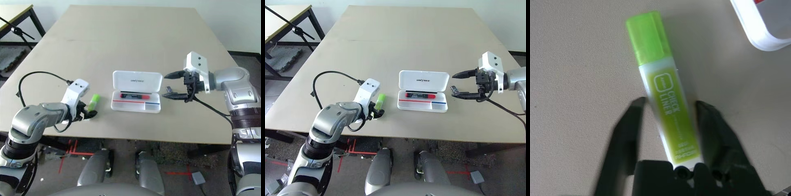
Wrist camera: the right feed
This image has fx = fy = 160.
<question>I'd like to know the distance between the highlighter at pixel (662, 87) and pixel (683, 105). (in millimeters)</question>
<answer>18 millimetres</answer>
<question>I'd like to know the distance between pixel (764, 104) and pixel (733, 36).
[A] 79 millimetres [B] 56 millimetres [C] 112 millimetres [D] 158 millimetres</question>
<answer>[B] 56 millimetres</answer>
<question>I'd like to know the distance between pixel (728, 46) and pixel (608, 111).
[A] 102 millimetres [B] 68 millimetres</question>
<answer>[A] 102 millimetres</answer>
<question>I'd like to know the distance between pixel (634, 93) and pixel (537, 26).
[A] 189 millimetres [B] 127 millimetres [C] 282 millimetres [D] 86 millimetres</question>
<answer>[D] 86 millimetres</answer>
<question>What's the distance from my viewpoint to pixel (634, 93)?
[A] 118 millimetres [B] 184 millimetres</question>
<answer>[A] 118 millimetres</answer>
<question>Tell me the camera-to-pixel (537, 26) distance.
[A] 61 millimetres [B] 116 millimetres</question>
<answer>[B] 116 millimetres</answer>
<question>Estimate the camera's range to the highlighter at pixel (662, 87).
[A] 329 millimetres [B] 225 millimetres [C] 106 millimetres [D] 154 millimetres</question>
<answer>[C] 106 millimetres</answer>
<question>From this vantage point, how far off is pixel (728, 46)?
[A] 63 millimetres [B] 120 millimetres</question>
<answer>[B] 120 millimetres</answer>
